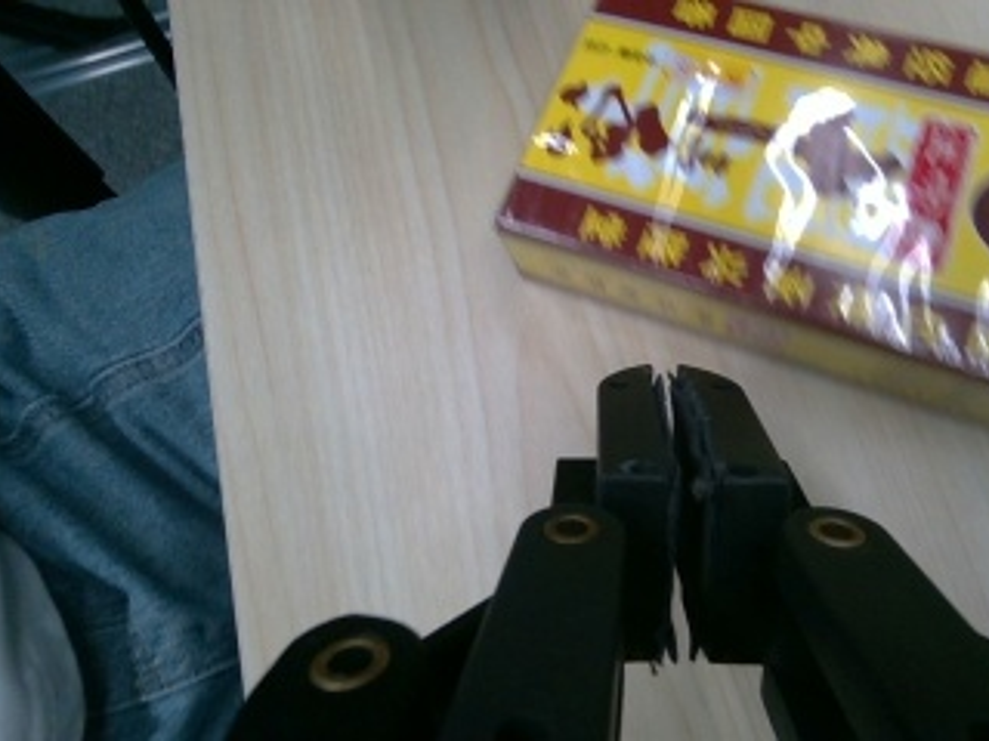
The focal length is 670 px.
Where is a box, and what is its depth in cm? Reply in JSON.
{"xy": [931, 214], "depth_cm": 11.2}
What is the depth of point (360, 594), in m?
0.129
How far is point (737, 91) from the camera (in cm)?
12.3
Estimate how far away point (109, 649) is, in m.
0.206
